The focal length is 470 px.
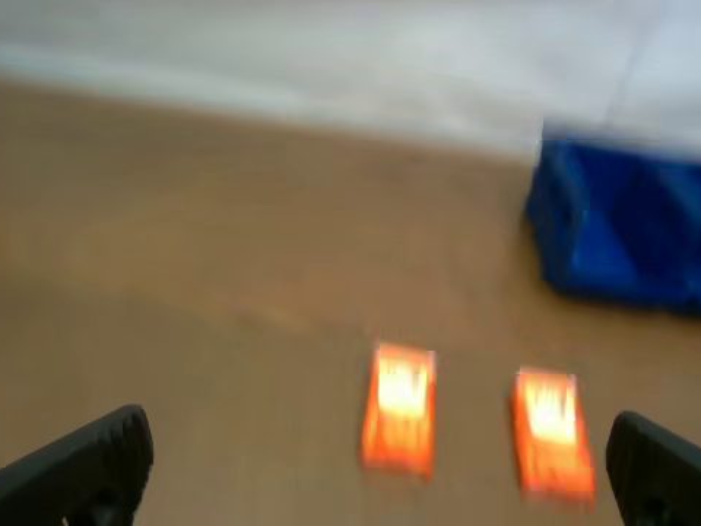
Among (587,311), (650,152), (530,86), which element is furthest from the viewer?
(530,86)

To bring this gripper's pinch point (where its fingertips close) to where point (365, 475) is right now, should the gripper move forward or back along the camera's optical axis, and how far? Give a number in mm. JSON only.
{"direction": "forward", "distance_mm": 141}

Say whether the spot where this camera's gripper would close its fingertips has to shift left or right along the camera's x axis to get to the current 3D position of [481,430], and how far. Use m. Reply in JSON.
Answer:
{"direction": "right", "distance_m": 0.070}

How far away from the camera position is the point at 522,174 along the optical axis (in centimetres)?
53.8

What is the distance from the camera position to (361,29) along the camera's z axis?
509 millimetres

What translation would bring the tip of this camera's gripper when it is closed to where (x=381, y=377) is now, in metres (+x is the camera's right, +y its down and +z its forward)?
(0.014, 0.030, 0.177)

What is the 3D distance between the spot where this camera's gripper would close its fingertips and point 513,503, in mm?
178

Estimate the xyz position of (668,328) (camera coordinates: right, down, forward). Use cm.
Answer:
(24.4, 5.0, 35.0)

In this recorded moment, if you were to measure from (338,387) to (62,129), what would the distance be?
1.396 ft

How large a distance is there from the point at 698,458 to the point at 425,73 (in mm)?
517

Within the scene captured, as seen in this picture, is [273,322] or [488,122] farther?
[488,122]

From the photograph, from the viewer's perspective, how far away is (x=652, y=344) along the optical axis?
0.335 m

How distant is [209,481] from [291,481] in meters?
0.039

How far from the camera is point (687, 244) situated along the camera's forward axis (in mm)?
335

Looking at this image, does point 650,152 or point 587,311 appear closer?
point 587,311

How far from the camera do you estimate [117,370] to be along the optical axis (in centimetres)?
27.2

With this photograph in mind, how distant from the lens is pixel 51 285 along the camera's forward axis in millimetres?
321

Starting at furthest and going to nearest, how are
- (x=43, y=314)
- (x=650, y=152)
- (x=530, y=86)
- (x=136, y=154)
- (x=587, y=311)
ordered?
(x=530, y=86) > (x=136, y=154) > (x=650, y=152) > (x=587, y=311) > (x=43, y=314)

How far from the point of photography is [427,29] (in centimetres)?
49.9

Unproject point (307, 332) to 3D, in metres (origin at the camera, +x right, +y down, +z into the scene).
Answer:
(-0.028, 0.045, 0.310)

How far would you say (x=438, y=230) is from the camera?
42.4 centimetres

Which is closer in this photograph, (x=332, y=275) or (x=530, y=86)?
(x=332, y=275)

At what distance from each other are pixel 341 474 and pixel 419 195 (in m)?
0.302

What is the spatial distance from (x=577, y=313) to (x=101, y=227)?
37.4cm

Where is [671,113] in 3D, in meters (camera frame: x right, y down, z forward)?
(0.357, -0.166, 0.508)

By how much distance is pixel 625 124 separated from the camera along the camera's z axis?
52.3cm

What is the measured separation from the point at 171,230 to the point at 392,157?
0.261 m
